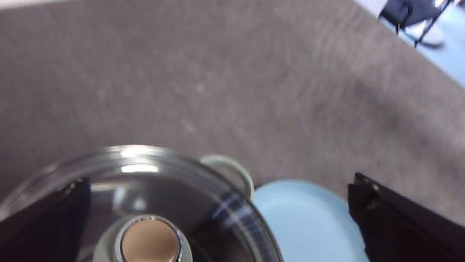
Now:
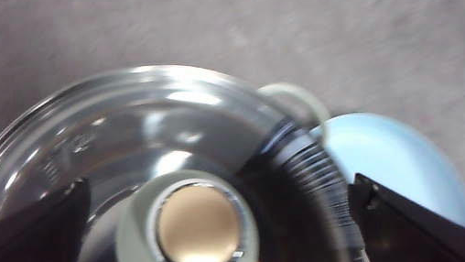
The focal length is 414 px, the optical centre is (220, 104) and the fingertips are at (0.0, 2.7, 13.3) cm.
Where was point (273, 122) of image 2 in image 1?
[211, 182]
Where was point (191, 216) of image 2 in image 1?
[145, 238]
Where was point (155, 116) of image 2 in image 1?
[119, 187]
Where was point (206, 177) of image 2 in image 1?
[156, 215]
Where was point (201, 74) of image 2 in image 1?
[156, 151]
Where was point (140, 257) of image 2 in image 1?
out of view
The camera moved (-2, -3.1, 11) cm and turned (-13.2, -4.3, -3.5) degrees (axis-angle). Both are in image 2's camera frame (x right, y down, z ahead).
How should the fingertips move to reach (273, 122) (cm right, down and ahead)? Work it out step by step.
In image 1: (211, 182)
Lens distortion: small
Without the rotation = (211, 182) rotated by (13.2, 4.3, 3.5) degrees = (240, 86)
Parallax in y = 86 - 122 = -36 px
Pixels from centre = 86 - 104 = -18 px
Depth = (focal length × move down - pixels from centre × move ahead) / parallax = (414 × (-3.1) - (-18) × 11) / (-36) = (-1283.4 - (-198)) / (-36) = -1085.4 / (-36) = 30.2 cm
Right of the camera = (x - centre x) × depth / focal length = (273 - 220) × 30.2 / 414 = 3.9 cm
Down from the camera = (y - centre y) × depth / focal length = (122 - 104) × 30.2 / 414 = 1.3 cm
Offset = (right, down, depth) - fingertips = (3.9, 1.3, 30.2) - (0.0, 2.7, 13.3) = (3.9, -1.4, 16.9) cm
Between the fingers? no
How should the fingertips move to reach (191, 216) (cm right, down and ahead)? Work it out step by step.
In image 1: (145, 238)
Lens distortion: small
Without the rotation = (145, 238) rotated by (13.2, 4.3, 3.5) degrees = (175, 134)
Parallax in y = 134 - 216 = -82 px
Pixels from centre = 134 - 104 = 30 px
Depth = (focal length × move down - pixels from centre × move ahead) / parallax = (414 × (-3.1) - 30 × 11) / (-82) = (-1283.4 - 330) / (-82) = -1613.4 / (-82) = 19.7 cm
Right of the camera = (x - centre x) × depth / focal length = (191 - 220) × 19.7 / 414 = -1.4 cm
Down from the camera = (y - centre y) × depth / focal length = (216 - 104) × 19.7 / 414 = 5.3 cm
Offset = (right, down, depth) - fingertips = (-1.4, 5.3, 19.7) - (0.0, 2.7, 13.3) = (-1.4, 2.6, 6.4) cm
Between the fingers? no
